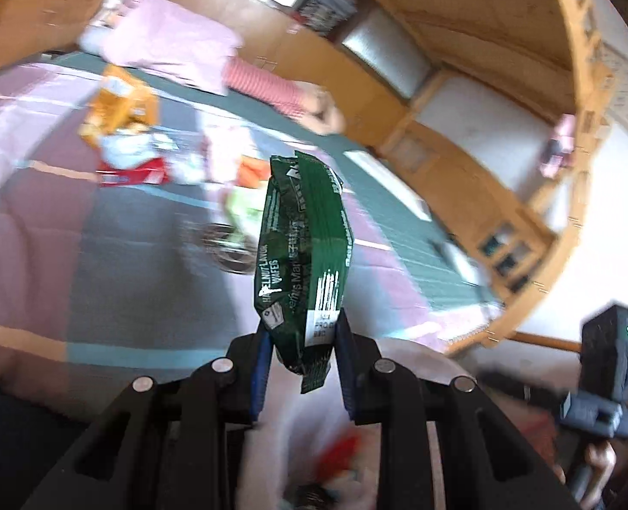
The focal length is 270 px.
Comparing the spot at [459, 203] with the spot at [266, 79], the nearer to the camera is the spot at [266, 79].
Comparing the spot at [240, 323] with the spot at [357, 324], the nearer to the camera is the spot at [240, 323].
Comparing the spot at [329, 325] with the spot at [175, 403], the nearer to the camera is the spot at [175, 403].
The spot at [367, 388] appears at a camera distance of 0.074 meters.
